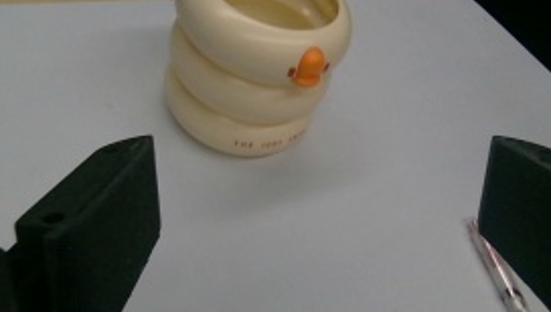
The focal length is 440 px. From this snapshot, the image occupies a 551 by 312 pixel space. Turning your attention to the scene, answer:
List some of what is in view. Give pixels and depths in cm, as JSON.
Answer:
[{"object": "cup", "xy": [256, 57], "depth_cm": 22.2}]

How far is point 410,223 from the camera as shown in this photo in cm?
29.4

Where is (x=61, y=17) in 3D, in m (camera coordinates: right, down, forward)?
(-0.155, -0.101, 0.323)

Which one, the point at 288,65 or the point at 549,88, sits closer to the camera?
the point at 288,65

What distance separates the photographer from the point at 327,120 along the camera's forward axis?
334 millimetres

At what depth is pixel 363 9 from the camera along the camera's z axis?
0.452 m

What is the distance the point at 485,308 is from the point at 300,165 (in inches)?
5.84

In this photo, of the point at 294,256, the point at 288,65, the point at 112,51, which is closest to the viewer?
the point at 288,65

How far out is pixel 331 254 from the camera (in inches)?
10.33

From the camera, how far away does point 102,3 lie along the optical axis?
345 mm

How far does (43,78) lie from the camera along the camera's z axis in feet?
0.933

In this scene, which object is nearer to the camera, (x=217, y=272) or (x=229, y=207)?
(x=217, y=272)

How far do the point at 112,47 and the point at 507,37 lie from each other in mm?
450

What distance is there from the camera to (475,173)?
34.7 cm

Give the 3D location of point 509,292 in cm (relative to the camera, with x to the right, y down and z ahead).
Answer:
(15.2, 8.9, 27.8)

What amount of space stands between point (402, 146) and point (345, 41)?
0.416 feet

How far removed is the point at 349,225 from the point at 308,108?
7.9 centimetres

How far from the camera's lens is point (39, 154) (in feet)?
0.822
